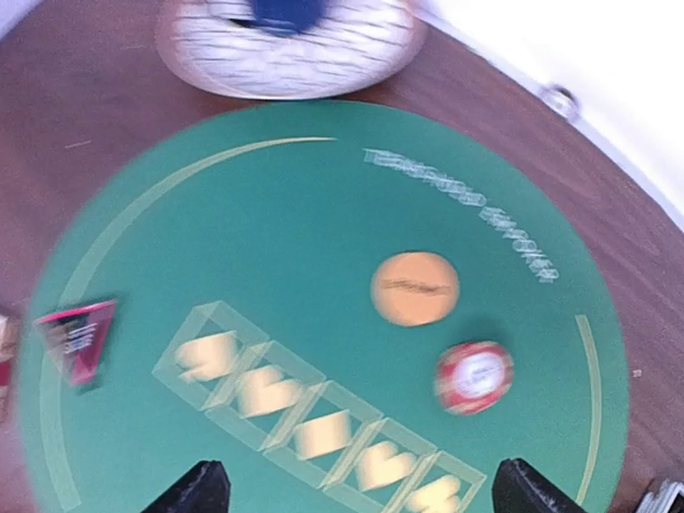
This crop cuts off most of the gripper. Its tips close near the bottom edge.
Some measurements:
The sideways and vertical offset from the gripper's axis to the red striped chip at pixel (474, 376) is 71 mm right and 61 mm down.
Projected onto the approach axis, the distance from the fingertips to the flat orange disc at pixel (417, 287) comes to 178 mm.
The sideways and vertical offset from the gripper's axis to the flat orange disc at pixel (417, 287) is 40 mm right and 26 mm down.
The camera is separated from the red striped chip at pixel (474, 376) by 230 mm.
